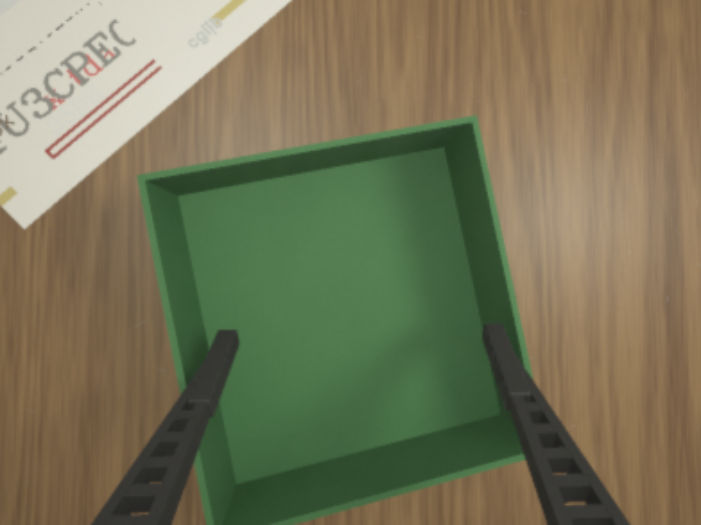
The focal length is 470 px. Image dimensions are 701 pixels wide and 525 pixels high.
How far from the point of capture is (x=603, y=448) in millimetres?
212

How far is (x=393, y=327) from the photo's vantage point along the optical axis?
201mm

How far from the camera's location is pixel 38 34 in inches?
7.58

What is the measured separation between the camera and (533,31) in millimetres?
208

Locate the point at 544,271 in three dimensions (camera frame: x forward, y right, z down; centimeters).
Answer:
(20.9, 8.9, 0.4)

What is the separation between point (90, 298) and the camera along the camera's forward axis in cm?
19.5

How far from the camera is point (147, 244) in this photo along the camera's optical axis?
0.197 metres

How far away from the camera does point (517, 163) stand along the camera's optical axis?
20.8 centimetres

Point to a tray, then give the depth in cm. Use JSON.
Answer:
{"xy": [337, 319], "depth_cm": 19.9}

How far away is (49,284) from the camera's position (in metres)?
0.194
